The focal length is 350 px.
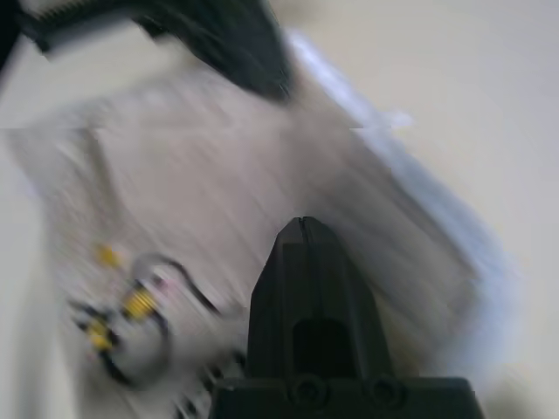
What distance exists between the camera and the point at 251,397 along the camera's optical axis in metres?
0.06

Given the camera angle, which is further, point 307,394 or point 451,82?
point 451,82

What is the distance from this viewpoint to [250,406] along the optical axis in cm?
6.0

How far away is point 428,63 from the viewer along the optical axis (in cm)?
20.6

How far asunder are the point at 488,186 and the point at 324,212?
7.8 cm

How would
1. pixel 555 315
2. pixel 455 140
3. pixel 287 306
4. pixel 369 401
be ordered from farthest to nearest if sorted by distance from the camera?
pixel 455 140, pixel 555 315, pixel 287 306, pixel 369 401

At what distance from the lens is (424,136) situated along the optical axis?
0.566ft

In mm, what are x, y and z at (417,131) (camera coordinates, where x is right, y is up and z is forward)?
(73, 40, 175)

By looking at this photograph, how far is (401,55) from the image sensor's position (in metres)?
0.21

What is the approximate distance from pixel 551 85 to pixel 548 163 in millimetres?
59

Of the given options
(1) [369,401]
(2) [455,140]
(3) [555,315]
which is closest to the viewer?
(1) [369,401]

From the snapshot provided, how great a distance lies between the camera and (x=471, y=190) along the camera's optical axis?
0.15 m

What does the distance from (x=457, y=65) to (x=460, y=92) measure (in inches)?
1.00

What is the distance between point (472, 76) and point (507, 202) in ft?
0.29

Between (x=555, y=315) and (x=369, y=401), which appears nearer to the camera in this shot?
(x=369, y=401)

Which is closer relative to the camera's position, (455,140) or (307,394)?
(307,394)

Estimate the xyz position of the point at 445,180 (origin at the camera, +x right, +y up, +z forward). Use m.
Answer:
(0.079, 0.013, 0.158)

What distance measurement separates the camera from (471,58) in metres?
0.20

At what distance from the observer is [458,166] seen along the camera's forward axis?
162 millimetres

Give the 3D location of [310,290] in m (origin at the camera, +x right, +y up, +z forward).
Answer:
(0.009, -0.021, 0.087)

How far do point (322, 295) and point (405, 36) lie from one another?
202 millimetres

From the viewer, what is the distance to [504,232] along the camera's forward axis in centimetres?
14.1

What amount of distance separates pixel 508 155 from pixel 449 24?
4.56 inches
